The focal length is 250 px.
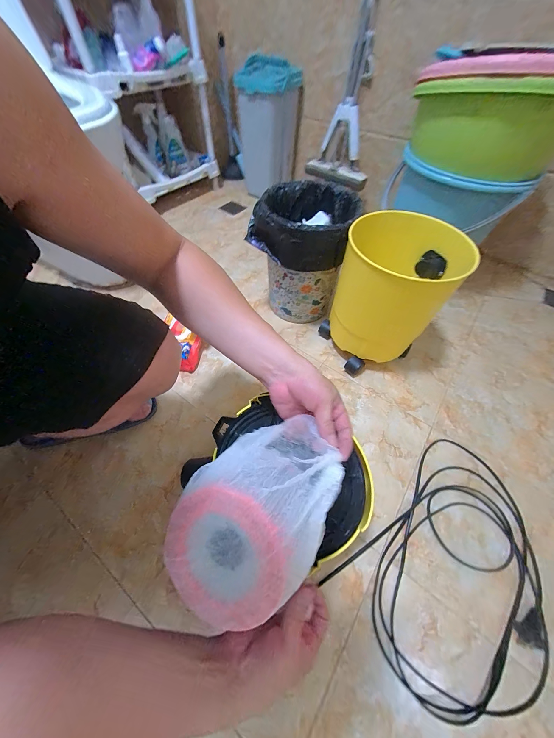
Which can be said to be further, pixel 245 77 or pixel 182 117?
pixel 182 117

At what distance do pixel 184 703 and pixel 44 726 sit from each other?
0.336 ft

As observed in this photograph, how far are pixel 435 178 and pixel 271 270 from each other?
0.456 metres

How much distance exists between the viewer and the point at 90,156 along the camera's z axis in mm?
210

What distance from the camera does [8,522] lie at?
465 millimetres

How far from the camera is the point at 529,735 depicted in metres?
0.342

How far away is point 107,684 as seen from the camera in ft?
0.699

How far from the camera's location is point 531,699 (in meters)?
0.353

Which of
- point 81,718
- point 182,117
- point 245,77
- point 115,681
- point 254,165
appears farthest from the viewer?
point 254,165

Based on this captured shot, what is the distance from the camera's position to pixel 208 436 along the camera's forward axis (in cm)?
56.5

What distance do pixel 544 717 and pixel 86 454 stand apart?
0.849 meters

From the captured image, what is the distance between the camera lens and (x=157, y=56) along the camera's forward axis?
78.2cm

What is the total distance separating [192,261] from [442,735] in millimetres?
724

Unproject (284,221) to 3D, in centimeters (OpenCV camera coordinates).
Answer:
(1.6, -30.3, 51.4)

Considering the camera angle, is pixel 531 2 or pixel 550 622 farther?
pixel 531 2

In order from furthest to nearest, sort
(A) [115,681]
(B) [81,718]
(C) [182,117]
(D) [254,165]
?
(D) [254,165] > (C) [182,117] > (A) [115,681] > (B) [81,718]

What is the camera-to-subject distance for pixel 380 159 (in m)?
0.969

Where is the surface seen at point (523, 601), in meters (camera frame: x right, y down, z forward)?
(0.402, 0.380, 0.409)

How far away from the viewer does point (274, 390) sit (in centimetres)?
32.0

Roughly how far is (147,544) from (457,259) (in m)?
0.826

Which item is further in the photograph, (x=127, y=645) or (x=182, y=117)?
(x=182, y=117)

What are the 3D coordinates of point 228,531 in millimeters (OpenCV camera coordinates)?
(-43, 145, 223)

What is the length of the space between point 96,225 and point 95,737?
0.437m
